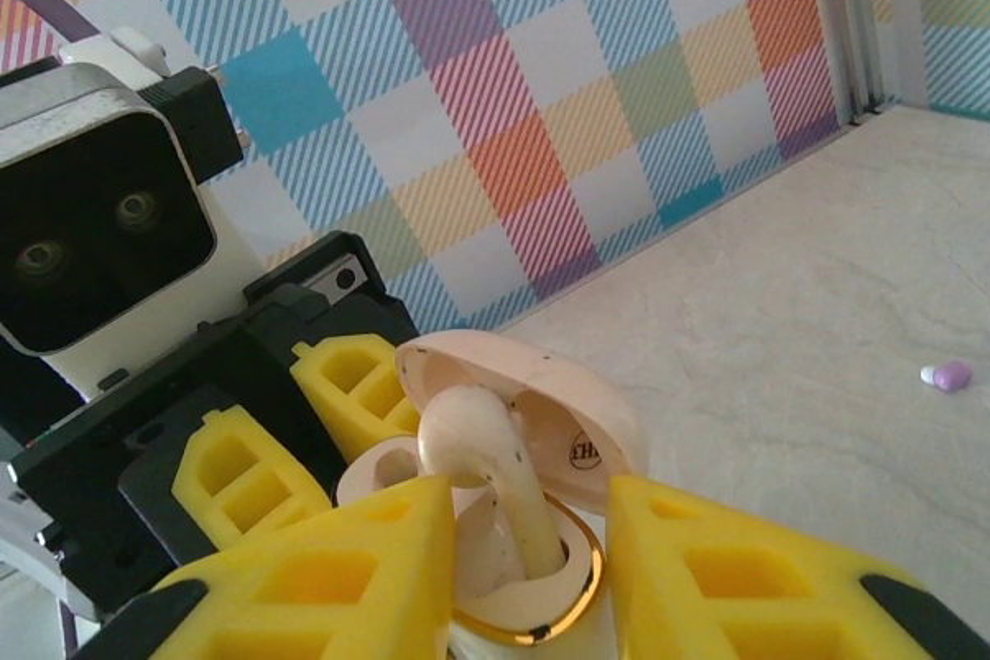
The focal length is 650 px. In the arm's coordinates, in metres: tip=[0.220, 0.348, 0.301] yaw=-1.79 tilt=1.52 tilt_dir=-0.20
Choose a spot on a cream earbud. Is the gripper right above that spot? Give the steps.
Cream earbud: at (477, 446)
Going straight down, the gripper lands at: (528, 511)
Gap right in the image: about -0.004 m
Gap up in the image: about 0.003 m
Image right, in the arm's axes = (cos(yaw), sin(yaw)) = (cos(-1.79), sin(-1.79)) = (-0.217, -0.976)
Image up, in the arm's axes = (-sin(yaw), cos(yaw)) = (0.976, -0.217)
Move = gap right * image right + gap up * image up = -0.004 * (-0.217, -0.976) + 0.003 * (0.976, -0.217) = (0.004, 0.003) m
Goal = tip + move = (0.220, 0.348) + (0.004, 0.003) = (0.224, 0.351) m
Distance to move = sqrt(0.004^2 + 0.003^2) = 0.005 m
Lined up (within 0.02 m)? 0.005 < 0.02, so yes
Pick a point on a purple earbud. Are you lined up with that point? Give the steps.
Purple earbud: at (946, 376)
Going straight down, the gripper lands at: (528, 511)
Gap right in the image: about 0.178 m
Gap up in the image: about 0.255 m
Image right, in the arm's axes = (cos(yaw), sin(yaw)) = (cos(-1.79), sin(-1.79)) = (-0.217, -0.976)
Image up, in the arm's axes = (-sin(yaw), cos(yaw)) = (0.976, -0.217)
Move = gap right * image right + gap up * image up = 0.178 * (-0.217, -0.976) + 0.255 * (0.976, -0.217) = (0.210, -0.229) m
Goal = tip + move = (0.220, 0.348) + (0.210, -0.229) = (0.430, 0.119) m
Distance to move = sqrt(0.210^2 + (-0.229)^2) = 0.311 m
Lined up (within 0.02 m)? 0.311 >= 0.02, so no
